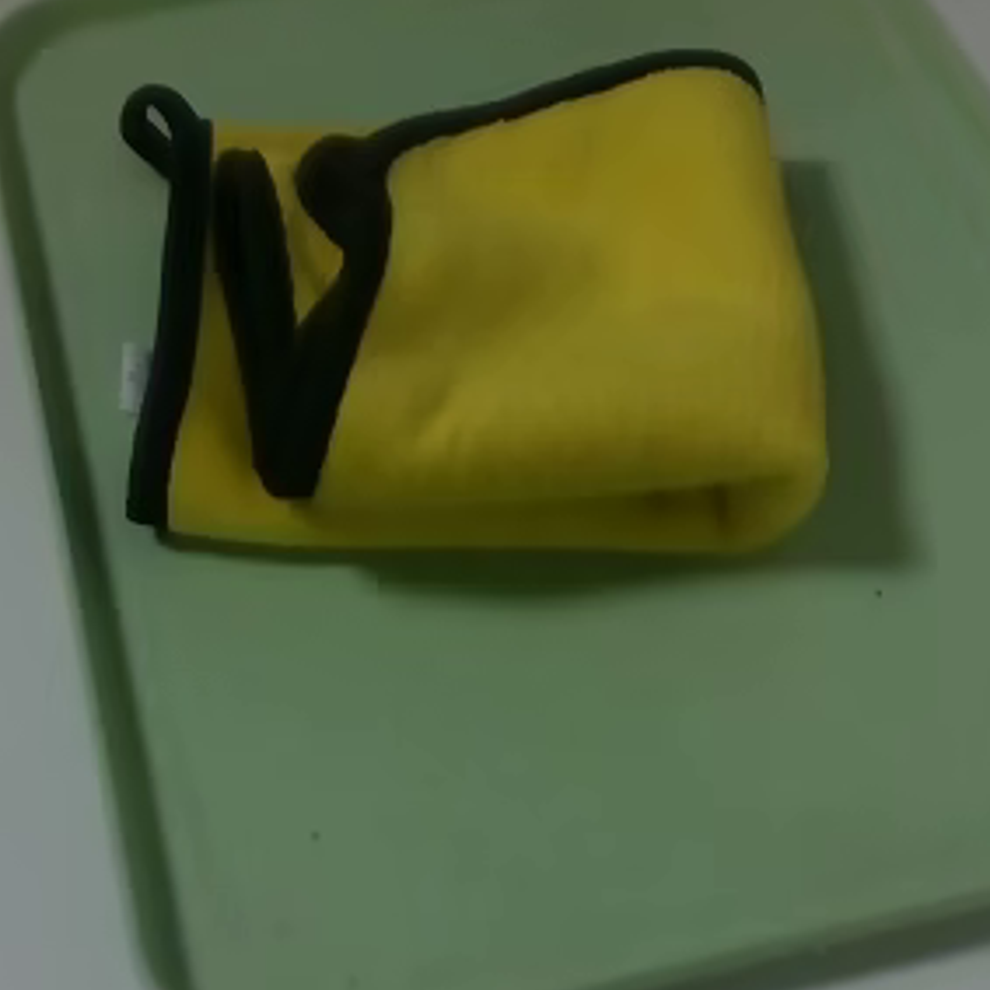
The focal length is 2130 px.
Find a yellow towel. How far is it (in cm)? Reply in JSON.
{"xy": [512, 323], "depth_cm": 49.1}
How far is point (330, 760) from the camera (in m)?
0.472
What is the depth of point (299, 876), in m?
0.453
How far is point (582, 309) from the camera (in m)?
0.495
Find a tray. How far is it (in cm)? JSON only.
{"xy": [442, 802], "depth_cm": 46.2}
